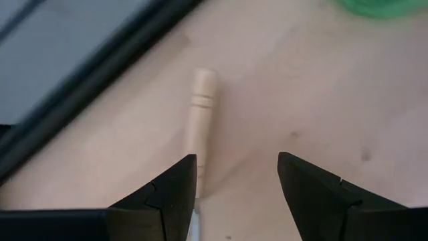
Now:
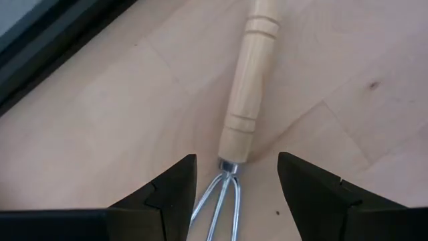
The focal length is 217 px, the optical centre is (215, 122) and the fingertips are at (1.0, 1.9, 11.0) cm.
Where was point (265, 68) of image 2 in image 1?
[205, 129]
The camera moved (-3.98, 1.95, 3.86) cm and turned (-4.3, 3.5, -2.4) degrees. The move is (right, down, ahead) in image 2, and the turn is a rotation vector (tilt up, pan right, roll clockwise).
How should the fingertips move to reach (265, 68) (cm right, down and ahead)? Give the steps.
In image 1: (205, 129)
Lens distortion: small
With the camera's turn undone = (205, 129) rotated by (4.3, -3.5, 2.4) degrees = (192, 112)
Disparity in x = 192 - 265 = -73 px
Pixels from centre = 192 - 215 = -23 px
Depth = (focal length × move right - pixels from centre × move ahead) / disparity = (217 × (-3.98) - (-23) × 3.86) / (-73) = (-863.66 - (-88.78)) / (-73) = -774.88 / (-73) = 10.6 cm
Right of the camera = (x - centre x) × depth / focal length = (265 - 215) × 10.6 / 217 = 2.4 cm
Down from the camera = (y - centre y) × depth / focal length = (68 - 122) × 10.6 / 217 = -2.6 cm
Offset = (right, down, depth) - fingertips = (2.4, -2.6, 10.6) - (1.0, 1.9, 11.0) = (1.4, -4.5, -0.4) cm
Between the fingers? no
